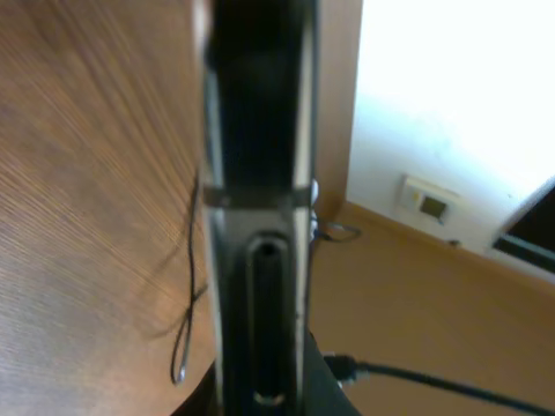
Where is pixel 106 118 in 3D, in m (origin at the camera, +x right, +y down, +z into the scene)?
(-0.112, -0.059, 0.247)

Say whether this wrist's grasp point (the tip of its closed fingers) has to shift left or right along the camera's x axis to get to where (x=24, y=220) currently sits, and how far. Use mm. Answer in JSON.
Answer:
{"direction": "left", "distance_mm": 152}

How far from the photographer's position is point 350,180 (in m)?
0.995

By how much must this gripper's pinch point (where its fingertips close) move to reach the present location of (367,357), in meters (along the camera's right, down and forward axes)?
(0.208, 0.313, 0.770)

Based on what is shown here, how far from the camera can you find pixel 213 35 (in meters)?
0.043

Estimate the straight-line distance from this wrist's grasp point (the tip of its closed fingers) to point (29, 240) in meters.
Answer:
0.208

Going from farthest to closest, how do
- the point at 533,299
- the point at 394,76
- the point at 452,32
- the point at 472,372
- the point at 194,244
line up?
the point at 533,299, the point at 472,372, the point at 394,76, the point at 452,32, the point at 194,244

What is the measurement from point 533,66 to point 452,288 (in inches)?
23.09

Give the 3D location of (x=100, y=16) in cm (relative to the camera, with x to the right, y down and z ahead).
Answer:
(-10.1, -10.9, 21.3)

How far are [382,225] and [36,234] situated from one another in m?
0.921

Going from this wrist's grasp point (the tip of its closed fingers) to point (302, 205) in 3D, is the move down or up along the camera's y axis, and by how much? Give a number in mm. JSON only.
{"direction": "up", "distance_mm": 34}

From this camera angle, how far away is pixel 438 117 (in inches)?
26.26

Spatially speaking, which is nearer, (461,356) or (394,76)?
(394,76)

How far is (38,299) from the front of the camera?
259 millimetres

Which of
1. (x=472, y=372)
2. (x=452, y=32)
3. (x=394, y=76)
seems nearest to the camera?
(x=452, y=32)

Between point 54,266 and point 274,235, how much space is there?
261 millimetres

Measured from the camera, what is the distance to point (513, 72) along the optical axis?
1.732 ft

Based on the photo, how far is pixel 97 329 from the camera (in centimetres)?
33.0

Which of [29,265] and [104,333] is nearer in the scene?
[29,265]

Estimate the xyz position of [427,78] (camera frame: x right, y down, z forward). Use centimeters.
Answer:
(24.5, -21.3, 61.0)

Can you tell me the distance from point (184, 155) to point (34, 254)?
14.3 centimetres

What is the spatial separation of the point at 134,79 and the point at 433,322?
87.2cm

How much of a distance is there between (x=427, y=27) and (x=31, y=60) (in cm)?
52.3

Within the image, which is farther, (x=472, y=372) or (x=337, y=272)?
(x=337, y=272)

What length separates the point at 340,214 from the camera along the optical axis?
1.073m

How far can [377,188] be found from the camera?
96.5cm

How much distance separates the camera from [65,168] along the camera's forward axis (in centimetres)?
23.4
